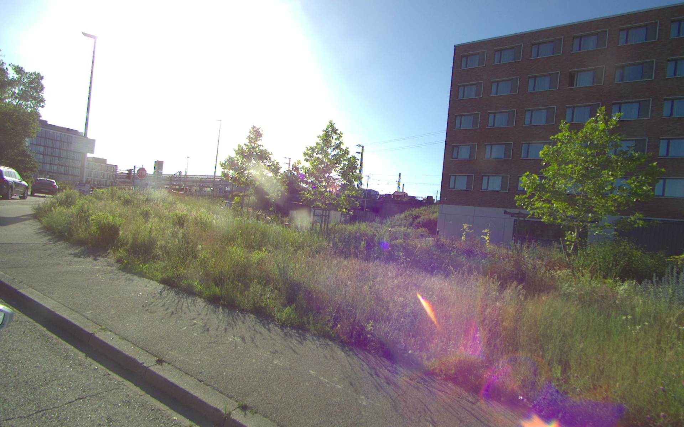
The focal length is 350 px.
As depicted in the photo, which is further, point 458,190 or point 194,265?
point 458,190

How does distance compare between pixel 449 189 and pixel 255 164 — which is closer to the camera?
pixel 255 164

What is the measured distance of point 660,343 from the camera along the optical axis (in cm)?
447

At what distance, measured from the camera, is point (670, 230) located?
21445 millimetres

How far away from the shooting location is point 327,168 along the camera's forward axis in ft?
51.2

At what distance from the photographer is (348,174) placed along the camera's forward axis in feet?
52.7

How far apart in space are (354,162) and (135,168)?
2088cm

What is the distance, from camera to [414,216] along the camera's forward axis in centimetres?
4852

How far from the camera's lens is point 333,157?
16.0 m

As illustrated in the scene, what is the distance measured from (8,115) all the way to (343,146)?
223 feet

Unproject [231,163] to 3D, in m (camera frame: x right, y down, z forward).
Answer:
(-7.51, -3.84, 23.57)

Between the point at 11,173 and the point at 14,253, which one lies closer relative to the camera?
the point at 14,253

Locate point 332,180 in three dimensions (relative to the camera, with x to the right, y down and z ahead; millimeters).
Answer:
(-524, -1901, 16380)

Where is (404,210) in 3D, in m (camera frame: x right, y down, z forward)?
(9.67, -2.01, 56.16)

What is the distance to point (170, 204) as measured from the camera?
2100 cm

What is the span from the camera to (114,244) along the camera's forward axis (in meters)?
8.29

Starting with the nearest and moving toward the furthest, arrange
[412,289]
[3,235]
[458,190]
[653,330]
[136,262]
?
[653,330]
[412,289]
[136,262]
[3,235]
[458,190]

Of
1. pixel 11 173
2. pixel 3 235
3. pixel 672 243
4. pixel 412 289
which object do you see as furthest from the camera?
pixel 11 173

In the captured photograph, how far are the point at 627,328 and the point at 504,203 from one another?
30.8m

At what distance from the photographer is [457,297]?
17.1 ft

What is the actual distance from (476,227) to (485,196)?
2973 millimetres

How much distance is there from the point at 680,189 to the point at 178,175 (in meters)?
56.8

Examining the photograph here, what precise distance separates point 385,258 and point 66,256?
700 centimetres
